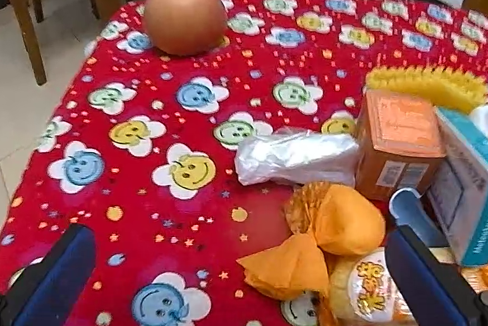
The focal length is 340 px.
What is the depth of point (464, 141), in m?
0.143
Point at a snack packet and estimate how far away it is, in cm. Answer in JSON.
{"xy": [371, 297], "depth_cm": 13.4}
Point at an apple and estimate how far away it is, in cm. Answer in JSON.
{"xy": [185, 18], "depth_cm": 27.6}
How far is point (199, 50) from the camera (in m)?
0.298
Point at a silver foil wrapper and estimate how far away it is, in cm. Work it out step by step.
Position in the image: (295, 156)
Endpoints: (296, 184), (297, 131)
Span in pixels = √((297 - 296)² + (184 - 131)²) = 53 px
Real span ≈ 3.0 cm
Distance = focal length × real span / span in pixels = 340 × 3.0 / 53 = 19.2 cm
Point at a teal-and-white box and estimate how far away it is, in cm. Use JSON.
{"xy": [479, 188], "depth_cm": 12.1}
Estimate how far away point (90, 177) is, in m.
0.203
